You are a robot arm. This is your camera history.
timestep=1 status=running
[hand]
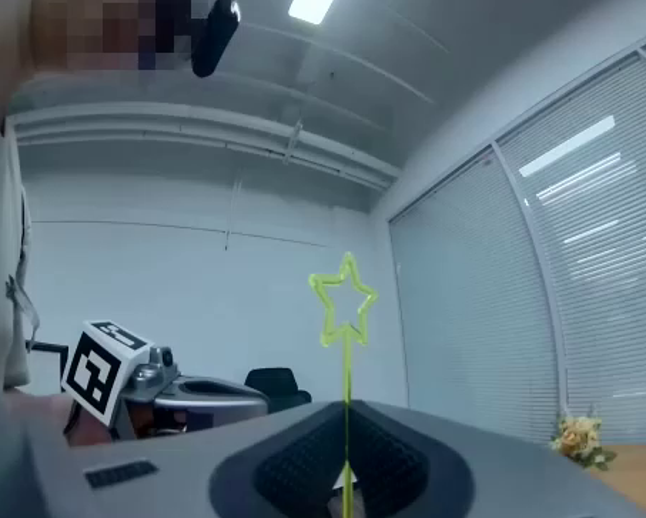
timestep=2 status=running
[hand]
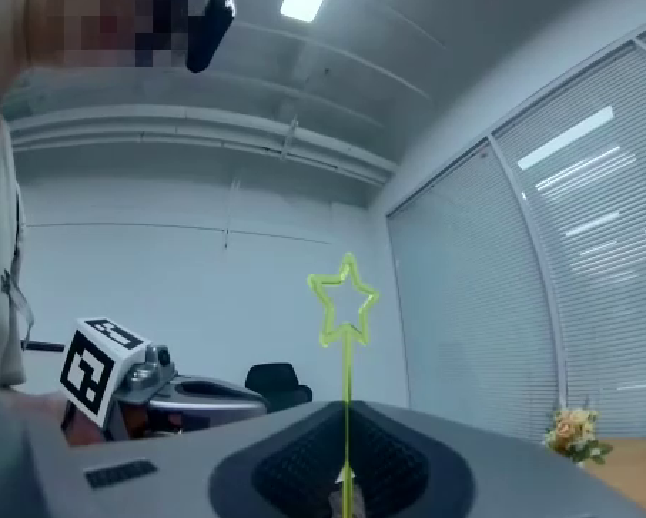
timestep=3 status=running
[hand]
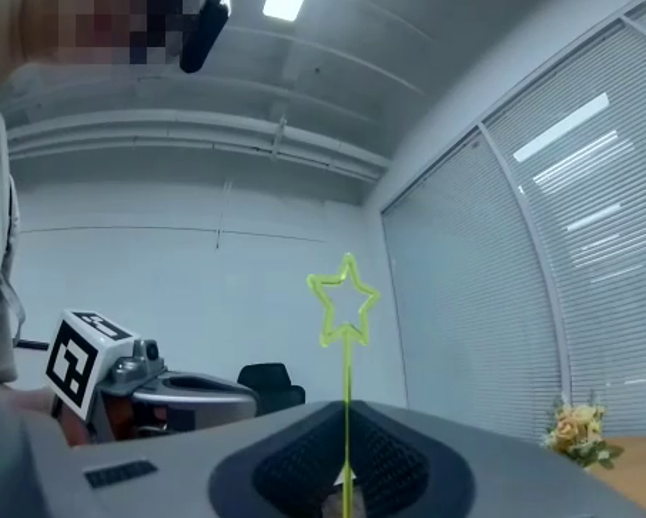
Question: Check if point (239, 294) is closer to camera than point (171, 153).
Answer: Yes

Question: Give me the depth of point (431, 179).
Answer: Its depth is about 1.42 meters.

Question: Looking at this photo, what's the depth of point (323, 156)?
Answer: I'd say 1.80 meters.

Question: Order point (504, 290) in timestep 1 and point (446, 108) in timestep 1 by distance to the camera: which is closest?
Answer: Point (504, 290) in timestep 1, I think.

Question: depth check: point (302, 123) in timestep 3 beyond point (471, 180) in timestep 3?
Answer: Yes

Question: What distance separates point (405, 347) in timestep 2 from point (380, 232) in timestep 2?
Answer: Close to 1.08 meters.

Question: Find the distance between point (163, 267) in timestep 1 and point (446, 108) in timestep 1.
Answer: Roughly 2.47 meters in a straight line.

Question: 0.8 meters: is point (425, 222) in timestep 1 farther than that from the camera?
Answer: Yes

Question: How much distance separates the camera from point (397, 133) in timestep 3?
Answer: Looks like 1.81 meters.

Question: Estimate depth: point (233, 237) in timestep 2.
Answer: 1.67 meters.

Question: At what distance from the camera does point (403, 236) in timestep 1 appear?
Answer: Its depth is about 1.77 meters.

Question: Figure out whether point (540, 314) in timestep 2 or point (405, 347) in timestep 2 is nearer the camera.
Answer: Point (540, 314) in timestep 2 is in front.

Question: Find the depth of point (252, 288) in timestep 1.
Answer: It's 1.56 meters away.

